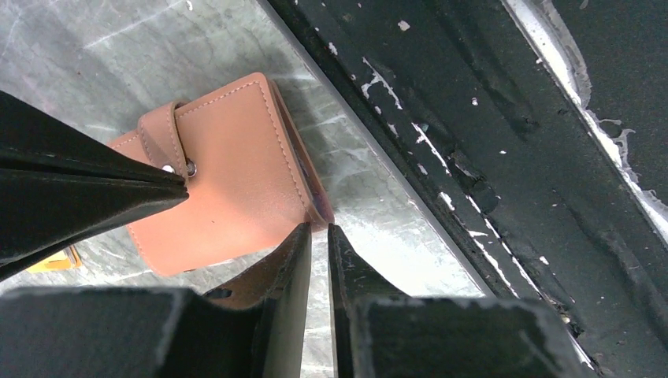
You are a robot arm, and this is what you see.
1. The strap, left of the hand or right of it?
left
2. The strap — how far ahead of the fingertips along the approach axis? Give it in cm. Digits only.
3.5
